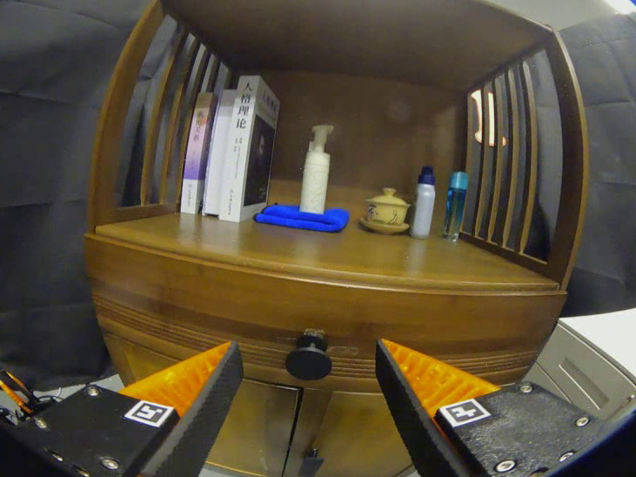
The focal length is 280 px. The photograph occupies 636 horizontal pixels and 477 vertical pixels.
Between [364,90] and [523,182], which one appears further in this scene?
[364,90]

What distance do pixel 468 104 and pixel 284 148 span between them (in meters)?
0.43

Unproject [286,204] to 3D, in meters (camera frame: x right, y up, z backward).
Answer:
(-0.066, 0.084, -0.599)

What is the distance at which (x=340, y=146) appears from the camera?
569 millimetres

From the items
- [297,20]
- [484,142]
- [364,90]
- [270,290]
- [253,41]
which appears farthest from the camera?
[364,90]

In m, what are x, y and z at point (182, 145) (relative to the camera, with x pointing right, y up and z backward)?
(-0.227, 0.177, -0.416)

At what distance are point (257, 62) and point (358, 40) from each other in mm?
242

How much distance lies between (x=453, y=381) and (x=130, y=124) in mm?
1129

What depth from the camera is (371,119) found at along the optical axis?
1.816 feet

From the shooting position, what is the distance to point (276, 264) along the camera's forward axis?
0.25 m

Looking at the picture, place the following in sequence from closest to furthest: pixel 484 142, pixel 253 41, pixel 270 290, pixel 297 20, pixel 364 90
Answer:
pixel 270 290, pixel 297 20, pixel 253 41, pixel 484 142, pixel 364 90

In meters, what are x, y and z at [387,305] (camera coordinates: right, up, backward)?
(0.061, -0.068, -0.238)

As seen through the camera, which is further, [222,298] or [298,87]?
[298,87]

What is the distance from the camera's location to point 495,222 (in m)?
0.42

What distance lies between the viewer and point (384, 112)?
21.58 inches

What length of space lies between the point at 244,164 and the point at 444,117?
1.480ft

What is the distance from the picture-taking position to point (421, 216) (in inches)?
18.35

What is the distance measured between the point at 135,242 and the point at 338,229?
0.29 meters

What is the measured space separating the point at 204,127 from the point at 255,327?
36.9cm

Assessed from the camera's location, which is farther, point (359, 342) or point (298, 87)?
point (298, 87)

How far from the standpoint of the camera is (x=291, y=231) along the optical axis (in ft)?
1.33

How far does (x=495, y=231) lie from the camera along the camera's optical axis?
412 millimetres

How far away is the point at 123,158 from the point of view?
2.598 feet
